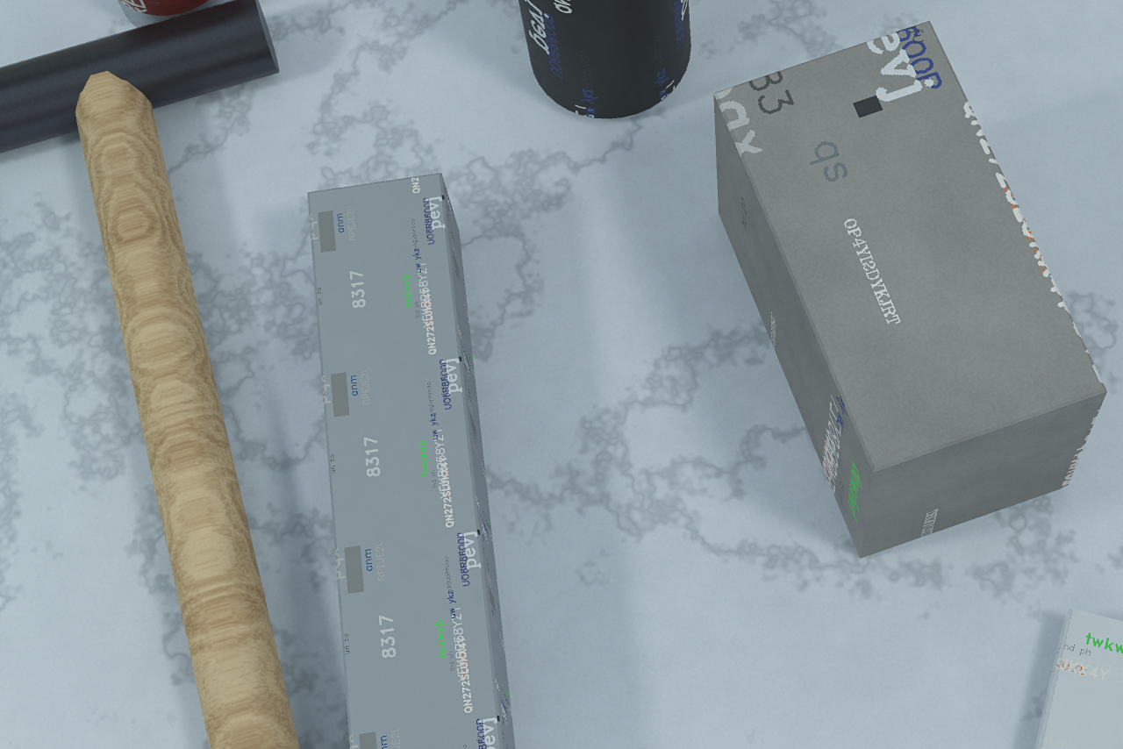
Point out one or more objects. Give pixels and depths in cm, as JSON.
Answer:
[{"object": "box", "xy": [901, 289], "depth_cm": 55.6}]

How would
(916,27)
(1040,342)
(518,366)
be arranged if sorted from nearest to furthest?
(1040,342) → (916,27) → (518,366)

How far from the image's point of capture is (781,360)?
0.628 metres

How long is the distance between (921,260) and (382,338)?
15.8 centimetres

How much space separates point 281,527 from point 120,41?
0.560 ft

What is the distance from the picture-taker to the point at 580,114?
0.668 meters

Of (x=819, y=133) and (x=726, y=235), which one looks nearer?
(x=819, y=133)

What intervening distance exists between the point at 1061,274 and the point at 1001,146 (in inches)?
1.89

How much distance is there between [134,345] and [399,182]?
0.096 metres

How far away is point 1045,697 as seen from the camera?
0.588m

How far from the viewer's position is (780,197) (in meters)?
0.570

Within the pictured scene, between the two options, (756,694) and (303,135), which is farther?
(303,135)

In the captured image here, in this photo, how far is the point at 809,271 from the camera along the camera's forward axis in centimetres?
56.1

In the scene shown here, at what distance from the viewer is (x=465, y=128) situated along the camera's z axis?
2.217 feet

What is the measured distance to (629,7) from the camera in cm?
60.9

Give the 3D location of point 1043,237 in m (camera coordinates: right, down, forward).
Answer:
(0.150, -0.043, 0.643)

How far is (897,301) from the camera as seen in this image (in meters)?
0.555

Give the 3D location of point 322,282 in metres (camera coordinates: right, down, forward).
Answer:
(-0.071, -0.027, 0.613)
